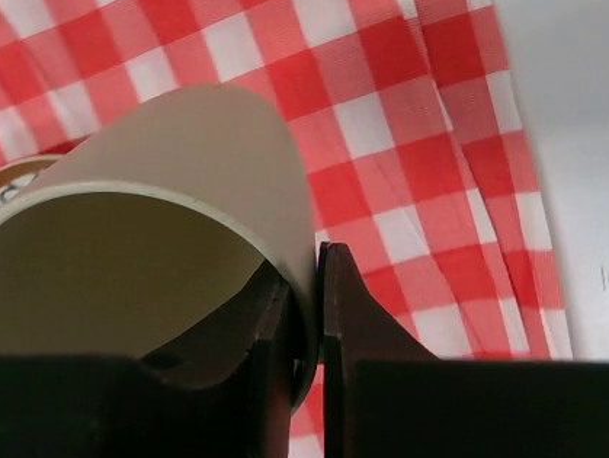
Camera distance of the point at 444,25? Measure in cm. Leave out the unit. 28.0
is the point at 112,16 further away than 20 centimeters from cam Yep
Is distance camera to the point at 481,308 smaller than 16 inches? Yep
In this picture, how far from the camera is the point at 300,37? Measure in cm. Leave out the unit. 30.0
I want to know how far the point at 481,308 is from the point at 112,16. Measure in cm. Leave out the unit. 26.7
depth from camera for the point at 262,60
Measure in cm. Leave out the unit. 30.9
